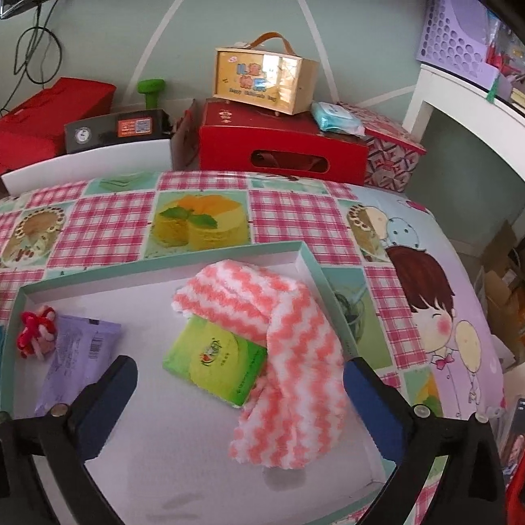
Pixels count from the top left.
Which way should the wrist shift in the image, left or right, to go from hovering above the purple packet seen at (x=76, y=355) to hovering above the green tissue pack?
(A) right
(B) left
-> A
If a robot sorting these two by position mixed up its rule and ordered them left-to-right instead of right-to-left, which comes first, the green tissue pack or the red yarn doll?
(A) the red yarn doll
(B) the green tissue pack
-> A
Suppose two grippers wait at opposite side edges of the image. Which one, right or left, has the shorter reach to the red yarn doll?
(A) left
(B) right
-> A
